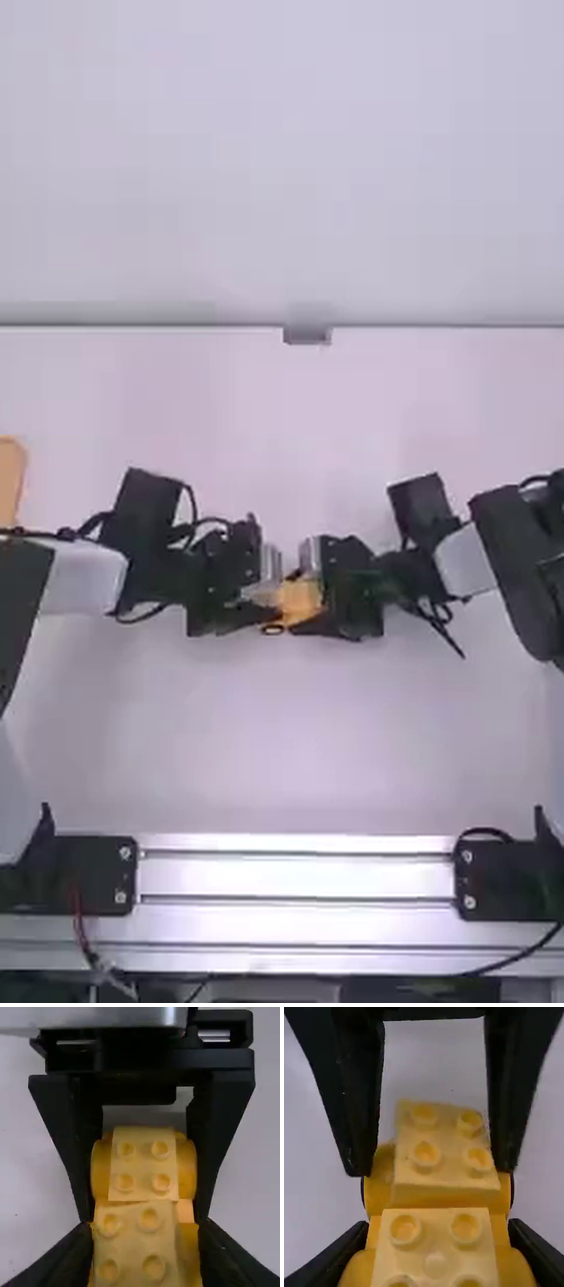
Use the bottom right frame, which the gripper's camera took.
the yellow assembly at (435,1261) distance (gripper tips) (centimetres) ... 3.4
